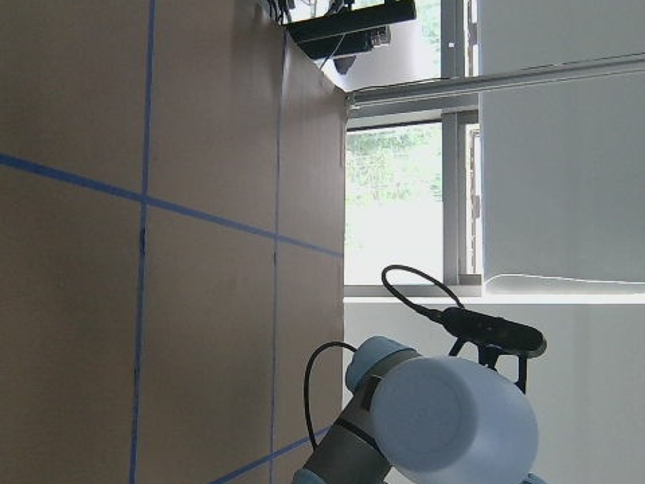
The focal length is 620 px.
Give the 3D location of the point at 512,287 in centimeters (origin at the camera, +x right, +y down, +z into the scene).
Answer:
(70.8, 16.9, 234.7)

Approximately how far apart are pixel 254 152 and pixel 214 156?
0.453ft

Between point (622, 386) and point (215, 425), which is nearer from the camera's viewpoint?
point (215, 425)

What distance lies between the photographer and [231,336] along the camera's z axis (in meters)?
0.974

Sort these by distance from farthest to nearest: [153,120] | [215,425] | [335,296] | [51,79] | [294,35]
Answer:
1. [335,296]
2. [294,35]
3. [215,425]
4. [153,120]
5. [51,79]

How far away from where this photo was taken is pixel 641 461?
6.911ft

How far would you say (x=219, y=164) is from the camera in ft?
3.121

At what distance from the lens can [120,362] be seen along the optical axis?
0.715 meters

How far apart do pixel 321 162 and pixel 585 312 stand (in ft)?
4.356

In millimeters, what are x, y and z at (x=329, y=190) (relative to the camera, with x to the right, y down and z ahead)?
(16, -116, 1415)

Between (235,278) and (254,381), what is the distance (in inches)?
7.25

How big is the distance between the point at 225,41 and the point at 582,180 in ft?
5.584

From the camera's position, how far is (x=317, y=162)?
1.346 metres

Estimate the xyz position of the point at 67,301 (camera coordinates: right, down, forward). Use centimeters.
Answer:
(-26.5, 6.2, 64.0)

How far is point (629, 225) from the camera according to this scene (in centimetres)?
221.3

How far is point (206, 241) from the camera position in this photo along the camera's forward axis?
906 millimetres

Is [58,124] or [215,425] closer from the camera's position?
[58,124]

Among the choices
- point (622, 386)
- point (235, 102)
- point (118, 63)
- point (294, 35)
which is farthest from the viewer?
point (622, 386)

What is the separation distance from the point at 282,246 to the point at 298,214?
102 millimetres

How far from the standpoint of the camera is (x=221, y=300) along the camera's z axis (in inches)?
37.19

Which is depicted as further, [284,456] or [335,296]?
[335,296]

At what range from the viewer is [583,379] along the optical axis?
2.200 meters

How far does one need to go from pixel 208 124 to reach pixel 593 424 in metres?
1.855
